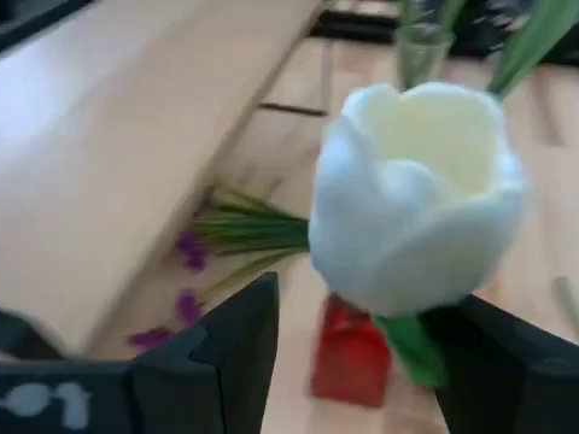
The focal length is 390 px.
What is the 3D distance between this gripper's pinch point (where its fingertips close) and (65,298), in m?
0.112

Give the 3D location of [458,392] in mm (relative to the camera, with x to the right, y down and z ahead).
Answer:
(34, 36, 77)

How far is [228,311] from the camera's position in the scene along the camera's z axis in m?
0.080

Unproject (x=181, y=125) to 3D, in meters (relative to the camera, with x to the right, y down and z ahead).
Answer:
(-0.062, -0.053, 0.231)

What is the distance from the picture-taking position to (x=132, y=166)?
207mm

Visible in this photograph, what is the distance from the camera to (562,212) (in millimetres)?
372

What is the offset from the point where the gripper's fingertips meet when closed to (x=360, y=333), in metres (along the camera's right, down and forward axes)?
(0.023, 0.045, 0.107)

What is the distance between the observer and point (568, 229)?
0.357m

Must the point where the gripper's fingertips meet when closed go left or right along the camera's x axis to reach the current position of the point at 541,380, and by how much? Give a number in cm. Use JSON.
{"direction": "right", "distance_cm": 1.9}

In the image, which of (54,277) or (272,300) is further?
(54,277)

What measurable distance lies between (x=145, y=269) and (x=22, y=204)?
7.5 centimetres

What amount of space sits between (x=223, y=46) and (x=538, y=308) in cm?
32.5

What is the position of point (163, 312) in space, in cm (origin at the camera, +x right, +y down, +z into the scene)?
(-9.9, 7.6, 31.4)

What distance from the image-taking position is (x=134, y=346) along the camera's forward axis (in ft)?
0.966

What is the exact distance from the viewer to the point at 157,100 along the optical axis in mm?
250

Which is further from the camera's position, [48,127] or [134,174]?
[48,127]

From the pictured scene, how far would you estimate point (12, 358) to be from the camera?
112mm

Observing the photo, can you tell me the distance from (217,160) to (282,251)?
15.1 centimetres

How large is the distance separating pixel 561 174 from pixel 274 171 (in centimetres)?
31.6

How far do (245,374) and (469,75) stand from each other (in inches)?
24.00

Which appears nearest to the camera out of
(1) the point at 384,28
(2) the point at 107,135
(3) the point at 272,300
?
(3) the point at 272,300

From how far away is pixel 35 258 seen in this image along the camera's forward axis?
0.168 meters

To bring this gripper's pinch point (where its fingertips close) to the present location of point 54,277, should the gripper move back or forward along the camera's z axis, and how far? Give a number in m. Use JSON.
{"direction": "forward", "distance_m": 0.052}

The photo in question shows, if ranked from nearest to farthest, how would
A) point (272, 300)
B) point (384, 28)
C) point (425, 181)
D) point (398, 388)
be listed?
point (425, 181) → point (272, 300) → point (398, 388) → point (384, 28)

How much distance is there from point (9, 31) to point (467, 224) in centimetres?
338.0

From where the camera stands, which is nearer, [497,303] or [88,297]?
[88,297]

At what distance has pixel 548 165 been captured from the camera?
1.380ft
